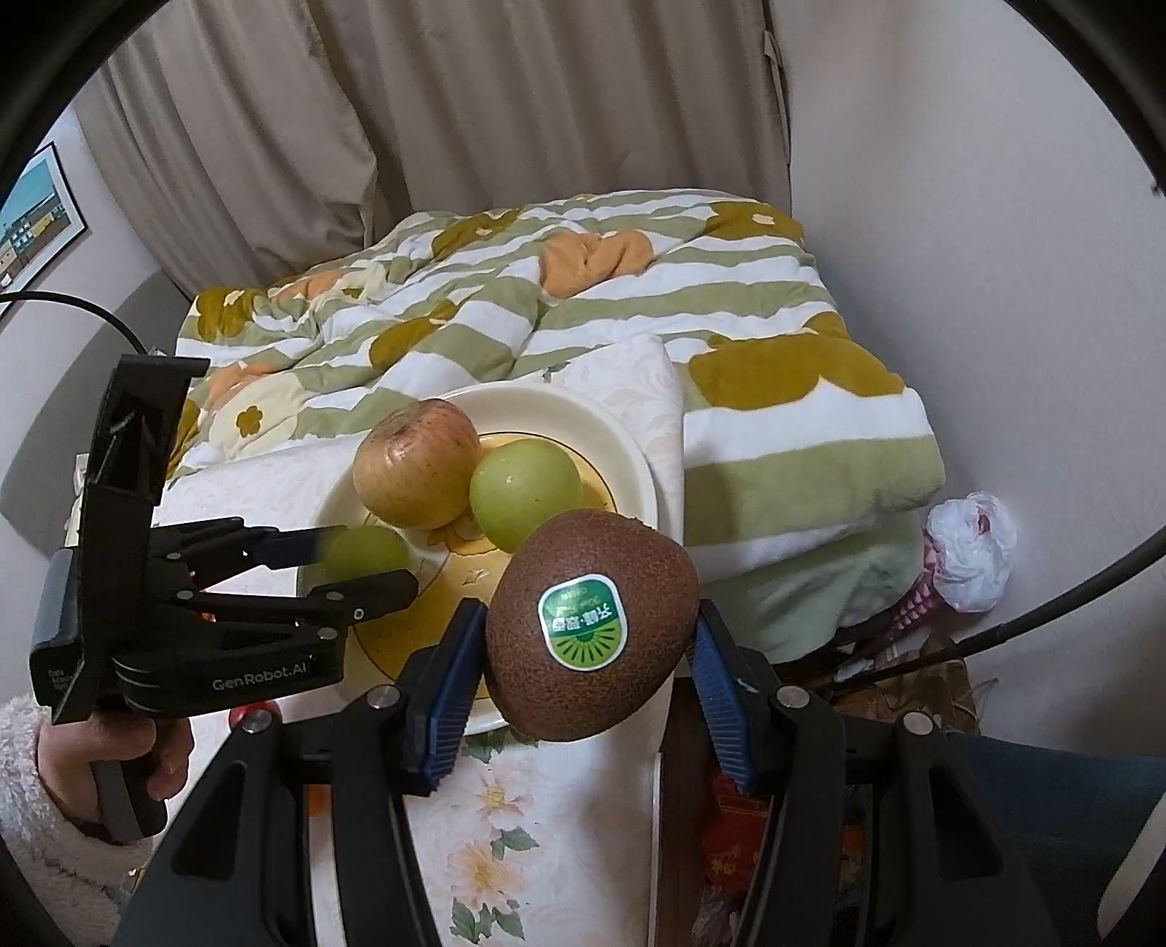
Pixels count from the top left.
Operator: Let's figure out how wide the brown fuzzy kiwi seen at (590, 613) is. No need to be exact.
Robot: ~2 in
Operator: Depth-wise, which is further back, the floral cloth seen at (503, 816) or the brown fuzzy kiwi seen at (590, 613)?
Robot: The floral cloth
